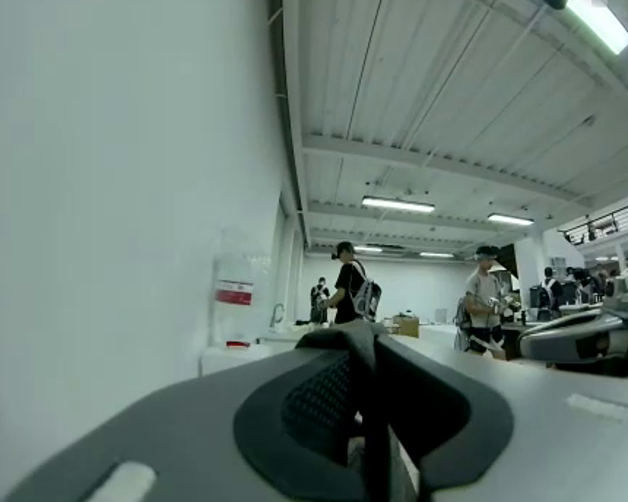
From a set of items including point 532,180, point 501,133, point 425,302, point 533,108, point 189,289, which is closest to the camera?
point 189,289

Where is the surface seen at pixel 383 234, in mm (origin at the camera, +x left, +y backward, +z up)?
(-1547, -4777, 374)

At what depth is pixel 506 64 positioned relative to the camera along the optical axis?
0.987m

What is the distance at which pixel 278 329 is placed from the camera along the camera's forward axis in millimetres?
2383

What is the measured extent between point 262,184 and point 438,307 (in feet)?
15.097

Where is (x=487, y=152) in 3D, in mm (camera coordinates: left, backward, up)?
(-2071, -2016, 1216)

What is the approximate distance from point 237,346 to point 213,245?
49.0cm

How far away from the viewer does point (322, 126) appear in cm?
218.6

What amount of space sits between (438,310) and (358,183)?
11.416ft

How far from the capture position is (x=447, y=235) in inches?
172.83

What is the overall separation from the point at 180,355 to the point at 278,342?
1.179 metres

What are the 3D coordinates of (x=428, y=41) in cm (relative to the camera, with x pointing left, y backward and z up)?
(-75.8, -107.1, 155.1)

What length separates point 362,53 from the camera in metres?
1.307

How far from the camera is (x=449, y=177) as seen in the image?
8.772 feet

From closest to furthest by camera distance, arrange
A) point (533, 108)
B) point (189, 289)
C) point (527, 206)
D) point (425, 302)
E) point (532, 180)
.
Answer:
point (189, 289)
point (533, 108)
point (532, 180)
point (527, 206)
point (425, 302)

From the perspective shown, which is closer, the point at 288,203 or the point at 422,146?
the point at 422,146

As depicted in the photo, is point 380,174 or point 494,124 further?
point 380,174

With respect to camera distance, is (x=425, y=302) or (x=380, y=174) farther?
(x=425, y=302)

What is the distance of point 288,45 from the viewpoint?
118.0 centimetres

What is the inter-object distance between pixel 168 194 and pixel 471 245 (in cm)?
562.8

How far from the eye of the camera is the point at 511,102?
4.225 ft

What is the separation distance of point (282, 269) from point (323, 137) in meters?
2.268

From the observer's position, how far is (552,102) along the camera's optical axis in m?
1.063
